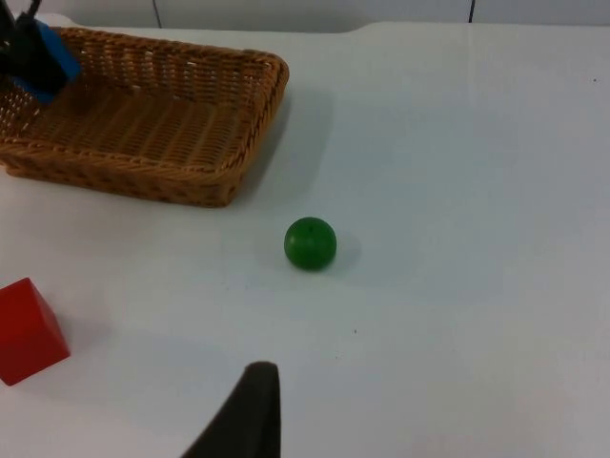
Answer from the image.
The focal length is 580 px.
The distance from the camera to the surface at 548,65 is 0.643 meters.
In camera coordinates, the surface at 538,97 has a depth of 0.607 meters.
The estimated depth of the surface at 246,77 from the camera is 0.594 meters.
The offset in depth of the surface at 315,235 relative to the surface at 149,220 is -0.072 meters.
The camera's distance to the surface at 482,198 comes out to 0.519 meters.
